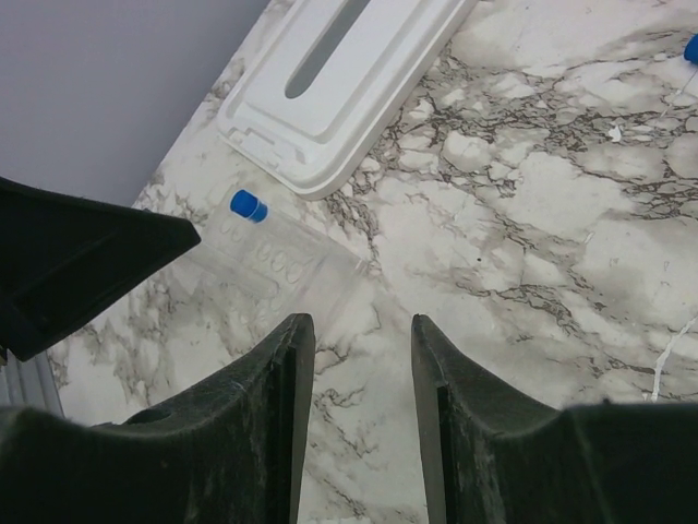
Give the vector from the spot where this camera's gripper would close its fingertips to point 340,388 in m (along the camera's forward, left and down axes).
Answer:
(0.121, 0.008, 0.052)

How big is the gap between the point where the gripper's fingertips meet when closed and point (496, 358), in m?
0.101

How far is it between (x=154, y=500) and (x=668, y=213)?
221 millimetres

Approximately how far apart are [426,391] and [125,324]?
426 millimetres

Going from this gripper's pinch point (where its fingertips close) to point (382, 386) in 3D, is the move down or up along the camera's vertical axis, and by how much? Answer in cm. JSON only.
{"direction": "down", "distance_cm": 4.7}

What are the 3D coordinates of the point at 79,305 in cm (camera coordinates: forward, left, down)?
(19.9, 11.0, 1.8)

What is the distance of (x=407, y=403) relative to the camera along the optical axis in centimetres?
24.0

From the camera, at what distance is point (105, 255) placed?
205 mm

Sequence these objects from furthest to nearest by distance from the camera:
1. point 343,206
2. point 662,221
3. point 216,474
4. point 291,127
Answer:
point 291,127 > point 343,206 > point 662,221 > point 216,474

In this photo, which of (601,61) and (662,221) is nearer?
(662,221)

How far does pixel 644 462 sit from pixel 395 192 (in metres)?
0.282

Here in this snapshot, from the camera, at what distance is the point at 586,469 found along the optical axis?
3.0cm

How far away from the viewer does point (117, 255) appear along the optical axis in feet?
0.682

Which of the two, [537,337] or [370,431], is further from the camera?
[370,431]

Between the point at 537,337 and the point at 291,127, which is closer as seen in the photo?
the point at 537,337

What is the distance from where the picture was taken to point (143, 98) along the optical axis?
0.570 metres

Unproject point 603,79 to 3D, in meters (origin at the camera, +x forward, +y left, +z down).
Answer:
(0.244, -0.136, -0.098)

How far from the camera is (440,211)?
10.88 inches

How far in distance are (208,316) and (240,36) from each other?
39.7cm

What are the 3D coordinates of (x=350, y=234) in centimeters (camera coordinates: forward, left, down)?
(31.6, -0.2, -1.8)

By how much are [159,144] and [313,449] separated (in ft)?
1.538

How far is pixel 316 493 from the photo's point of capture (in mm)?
252

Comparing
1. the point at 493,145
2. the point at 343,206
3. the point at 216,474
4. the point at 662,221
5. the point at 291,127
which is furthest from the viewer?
the point at 291,127

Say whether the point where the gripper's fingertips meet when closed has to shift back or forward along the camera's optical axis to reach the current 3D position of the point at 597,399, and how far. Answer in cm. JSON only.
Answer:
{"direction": "forward", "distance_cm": 3.8}

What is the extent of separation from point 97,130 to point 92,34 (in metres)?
0.101

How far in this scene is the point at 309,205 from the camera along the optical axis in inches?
13.98

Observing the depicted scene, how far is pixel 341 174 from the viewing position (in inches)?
13.17
